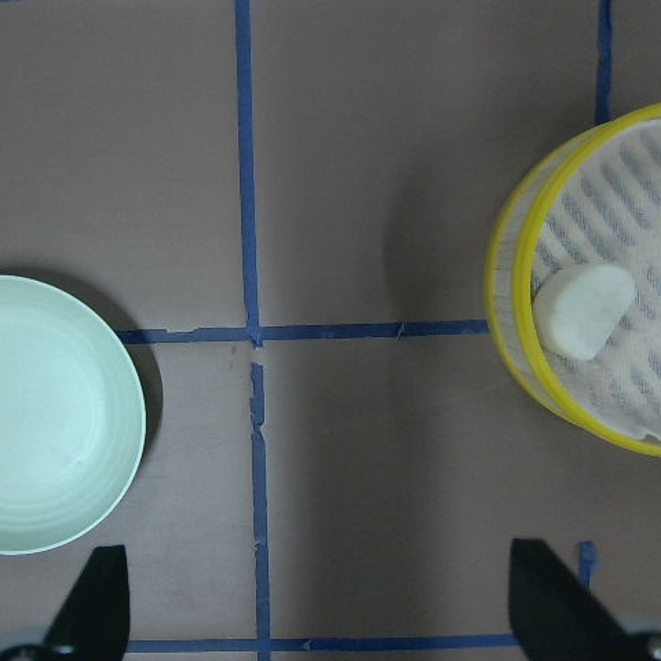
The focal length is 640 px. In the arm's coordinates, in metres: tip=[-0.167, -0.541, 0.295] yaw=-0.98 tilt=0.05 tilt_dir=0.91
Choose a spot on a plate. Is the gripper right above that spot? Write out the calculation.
Plate: at (28, 379)
Going straight down, the gripper lands at: (292, 383)
Offset right in the picture ≈ -0.192 m
Offset up in the picture ≈ 0.007 m
Picture right, in the arm's axes = (cos(yaw), sin(yaw)) = (cos(-0.98), sin(-0.98)) = (0.557, -0.830)
Picture up, in the arm's axes = (-sin(yaw), cos(yaw)) = (0.830, 0.557)
Move = offset right × picture right + offset up × picture up = -0.192 × (0.557, -0.830) + 0.007 × (0.830, 0.557) = (-0.101, 0.163) m
New position = tip + move = (-0.167, -0.541) + (-0.101, 0.163) = (-0.268, -0.378) m
Distance to move = √((-0.101)² + 0.163²) = 0.192 m
Lined up (within 0.02 m)? 0.192 ≥ 0.02, so no
